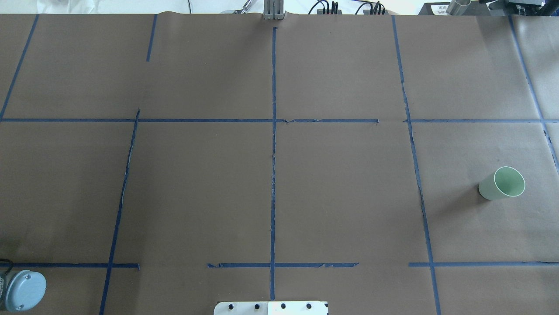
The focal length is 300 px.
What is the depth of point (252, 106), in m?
0.916
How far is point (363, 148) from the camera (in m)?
0.866
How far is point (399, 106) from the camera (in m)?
0.923
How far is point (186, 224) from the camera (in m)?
0.791
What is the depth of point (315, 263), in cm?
76.0
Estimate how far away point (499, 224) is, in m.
0.796
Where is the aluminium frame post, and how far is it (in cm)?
(273, 9), 98.9 cm
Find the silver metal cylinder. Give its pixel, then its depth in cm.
(455, 7), 107.6 cm
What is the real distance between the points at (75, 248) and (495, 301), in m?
1.048
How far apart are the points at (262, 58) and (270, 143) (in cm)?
29.9
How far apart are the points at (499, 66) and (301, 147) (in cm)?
70.7
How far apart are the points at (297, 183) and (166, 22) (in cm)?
69.9
